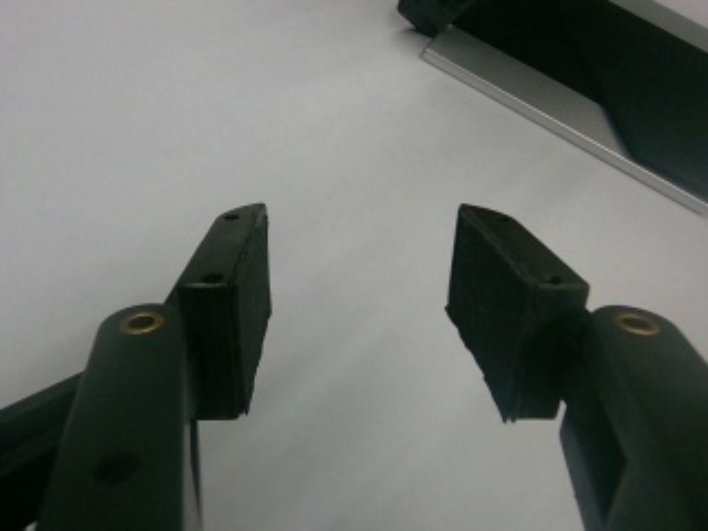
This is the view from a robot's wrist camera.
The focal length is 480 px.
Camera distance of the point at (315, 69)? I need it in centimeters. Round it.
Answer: 23
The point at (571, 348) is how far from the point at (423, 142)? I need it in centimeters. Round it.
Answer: 16
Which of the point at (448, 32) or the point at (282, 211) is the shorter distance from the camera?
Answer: point at (282, 211)
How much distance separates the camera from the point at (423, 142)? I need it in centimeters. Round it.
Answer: 22
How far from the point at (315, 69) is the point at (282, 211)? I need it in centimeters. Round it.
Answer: 8
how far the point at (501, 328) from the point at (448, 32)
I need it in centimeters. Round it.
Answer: 22
